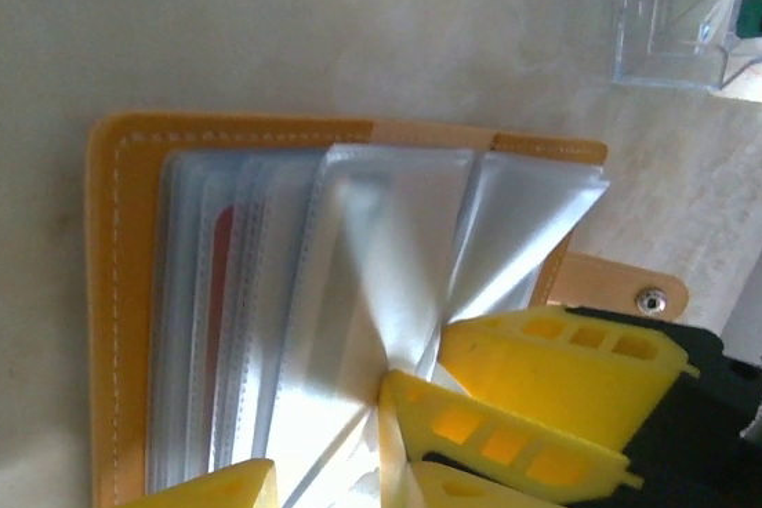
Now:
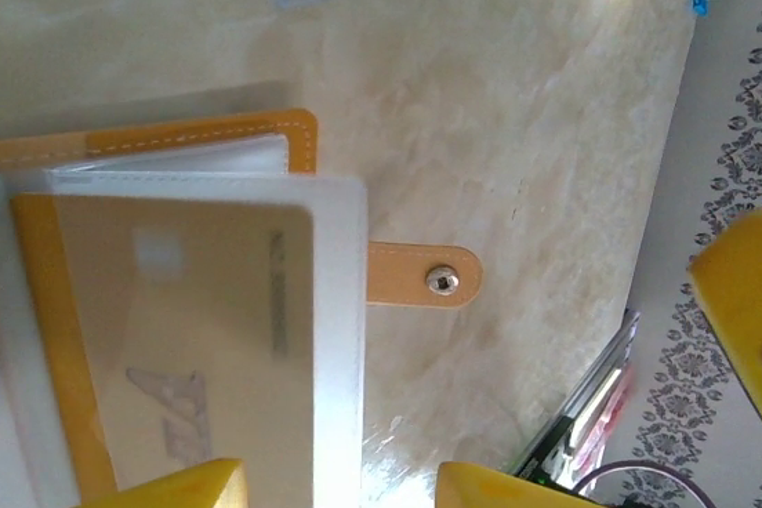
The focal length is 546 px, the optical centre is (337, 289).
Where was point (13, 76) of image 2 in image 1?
[498, 102]
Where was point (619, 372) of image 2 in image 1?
hidden
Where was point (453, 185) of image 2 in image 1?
[639, 239]
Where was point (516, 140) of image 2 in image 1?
[683, 213]
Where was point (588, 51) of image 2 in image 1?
[746, 152]
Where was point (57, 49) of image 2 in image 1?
[519, 89]
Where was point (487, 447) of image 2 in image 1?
hidden
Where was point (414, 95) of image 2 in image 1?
[646, 163]
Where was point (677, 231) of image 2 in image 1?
[755, 328]
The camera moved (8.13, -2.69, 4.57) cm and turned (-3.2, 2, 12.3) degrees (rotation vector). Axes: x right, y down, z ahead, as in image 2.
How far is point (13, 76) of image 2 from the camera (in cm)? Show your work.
Same point in image 1: (498, 102)
Lens distortion: small
Without the rotation = (498, 102) rotated by (3.2, -2, -12.3) degrees = (434, 40)
Parallax in x = 434 - 13 = 421 px
Pixels from centre = 434 - 337 = 97 px
Depth = (focal length * move right - pixels from centre * move ahead) / parallax = (546 * 8.13 - 97 * 4.57) / 421 = (4438.98 - 443.29) / 421 = 3995.69 / 421 = 9.5 cm
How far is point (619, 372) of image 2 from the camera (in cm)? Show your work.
Same point in image 1: hidden, so can't triangulate
Depth: about 61.8 cm
